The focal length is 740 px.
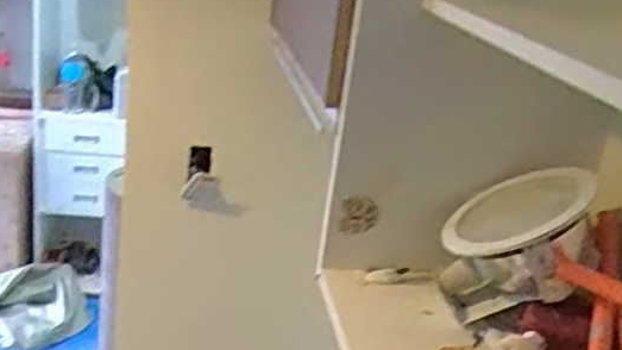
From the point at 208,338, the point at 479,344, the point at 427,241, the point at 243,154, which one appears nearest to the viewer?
the point at 479,344

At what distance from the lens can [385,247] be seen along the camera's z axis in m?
0.976

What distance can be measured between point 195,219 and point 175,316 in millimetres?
318

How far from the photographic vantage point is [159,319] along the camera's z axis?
6.654 ft

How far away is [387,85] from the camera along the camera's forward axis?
0.921 m

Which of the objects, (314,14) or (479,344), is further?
(314,14)

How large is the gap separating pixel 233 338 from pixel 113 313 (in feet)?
1.101

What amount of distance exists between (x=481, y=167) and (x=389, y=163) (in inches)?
4.60

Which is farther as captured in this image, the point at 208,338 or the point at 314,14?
the point at 208,338

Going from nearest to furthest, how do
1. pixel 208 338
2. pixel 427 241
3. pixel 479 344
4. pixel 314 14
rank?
pixel 479 344 < pixel 427 241 < pixel 314 14 < pixel 208 338

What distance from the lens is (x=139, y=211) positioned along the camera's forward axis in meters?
1.861

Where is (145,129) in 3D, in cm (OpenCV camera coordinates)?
(-38.1, -10.6, 170.6)

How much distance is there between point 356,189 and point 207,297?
1.133 meters

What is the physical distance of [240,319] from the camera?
2.012 metres

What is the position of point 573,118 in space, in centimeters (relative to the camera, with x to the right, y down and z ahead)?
(32.5, -7.0, 93.0)

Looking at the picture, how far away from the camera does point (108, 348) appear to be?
6.718 ft

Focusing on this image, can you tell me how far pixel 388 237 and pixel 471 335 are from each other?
0.164 m

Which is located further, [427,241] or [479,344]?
[427,241]

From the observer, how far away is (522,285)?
885mm

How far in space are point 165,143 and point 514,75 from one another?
3.249ft

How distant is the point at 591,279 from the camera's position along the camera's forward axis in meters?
0.810

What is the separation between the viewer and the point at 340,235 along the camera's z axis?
0.970 meters

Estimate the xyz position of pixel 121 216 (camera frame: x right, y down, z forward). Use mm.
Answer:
(-477, 103, 1862)
